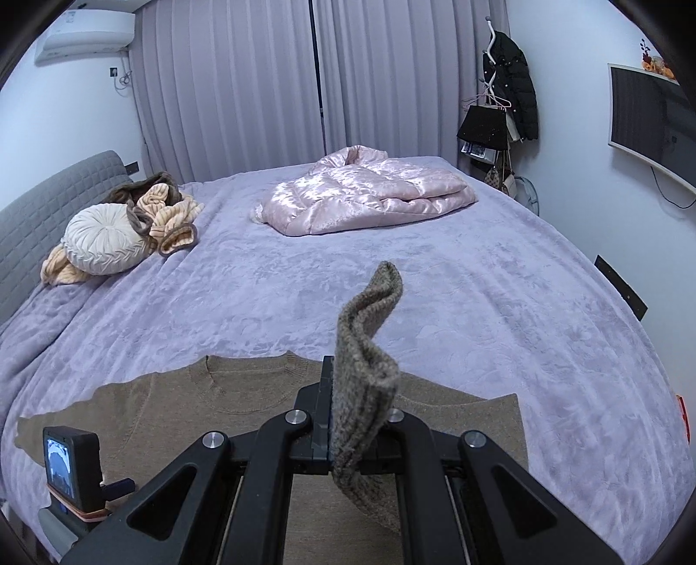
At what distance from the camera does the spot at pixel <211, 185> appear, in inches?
The camera is 46.9 in from the spot at pixel <211, 185>.
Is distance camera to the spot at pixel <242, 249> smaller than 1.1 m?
yes
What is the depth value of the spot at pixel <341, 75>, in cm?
That's 120.7 cm.
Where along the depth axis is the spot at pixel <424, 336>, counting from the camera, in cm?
Roughly 35.4 cm from the viewpoint.
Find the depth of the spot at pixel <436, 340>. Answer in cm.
The depth is 34.7 cm.
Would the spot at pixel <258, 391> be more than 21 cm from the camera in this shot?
yes
